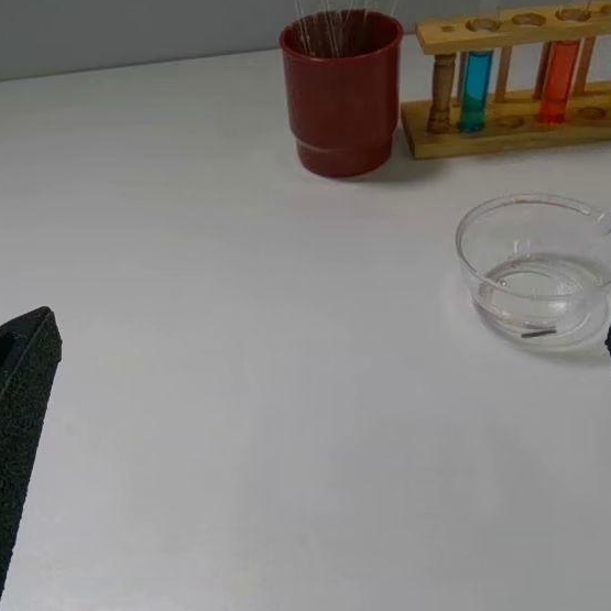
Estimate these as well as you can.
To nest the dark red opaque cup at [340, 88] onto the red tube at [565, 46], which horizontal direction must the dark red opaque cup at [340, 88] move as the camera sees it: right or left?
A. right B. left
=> A
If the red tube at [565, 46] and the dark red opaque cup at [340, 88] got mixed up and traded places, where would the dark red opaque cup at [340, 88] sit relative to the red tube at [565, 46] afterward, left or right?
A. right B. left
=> A
